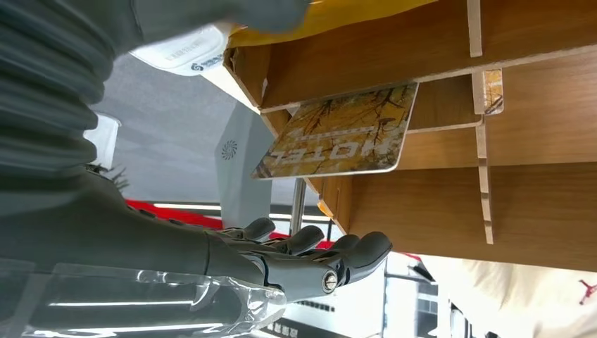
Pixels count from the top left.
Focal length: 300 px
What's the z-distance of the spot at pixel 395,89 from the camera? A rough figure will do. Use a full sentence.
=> The z-distance from the camera to the spot at pixel 395,89 is 12 centimetres.
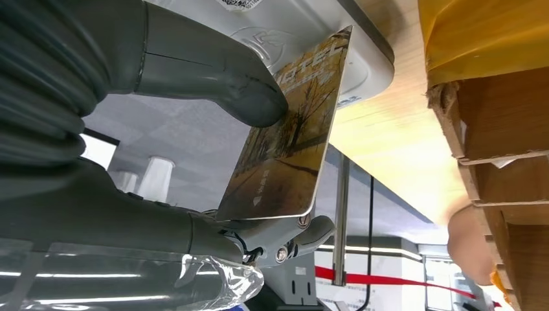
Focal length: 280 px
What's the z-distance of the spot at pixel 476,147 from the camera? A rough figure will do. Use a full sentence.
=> The z-distance from the camera to the spot at pixel 476,147 is 11 centimetres.
